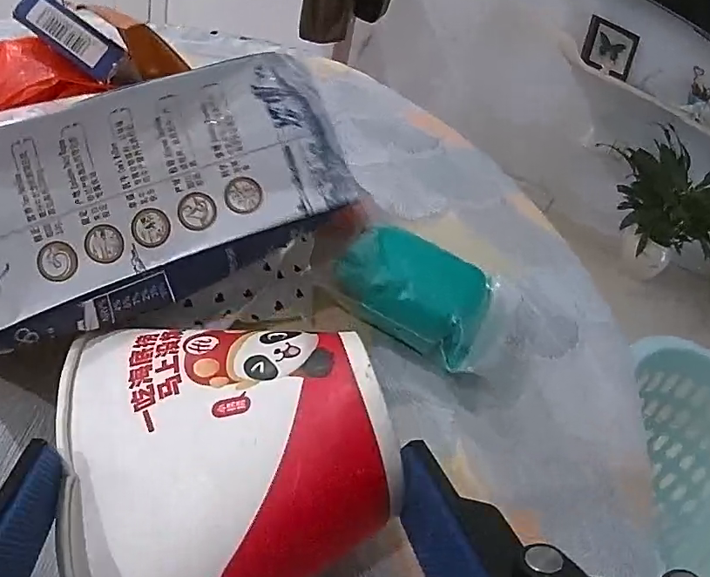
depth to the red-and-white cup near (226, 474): 10 cm
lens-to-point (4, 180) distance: 11 cm
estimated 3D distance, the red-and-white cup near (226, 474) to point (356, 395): 3 cm
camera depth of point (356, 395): 11 cm
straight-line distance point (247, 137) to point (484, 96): 177 cm
